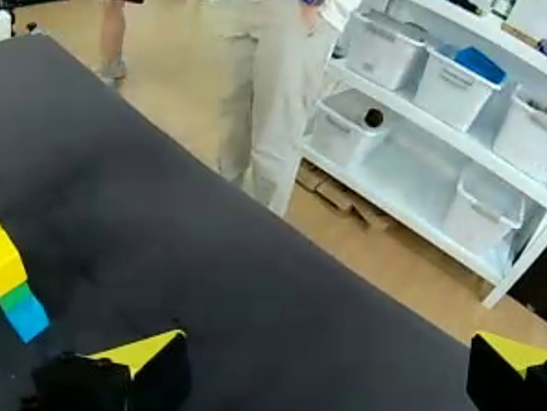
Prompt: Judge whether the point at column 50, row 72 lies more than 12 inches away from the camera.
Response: Yes.

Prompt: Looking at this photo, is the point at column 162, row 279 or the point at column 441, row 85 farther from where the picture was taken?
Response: point at column 441, row 85

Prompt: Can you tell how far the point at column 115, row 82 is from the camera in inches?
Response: 80.5

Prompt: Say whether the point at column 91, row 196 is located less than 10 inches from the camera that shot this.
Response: No.

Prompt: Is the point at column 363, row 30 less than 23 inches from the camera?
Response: No.

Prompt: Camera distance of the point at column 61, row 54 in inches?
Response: 25.4

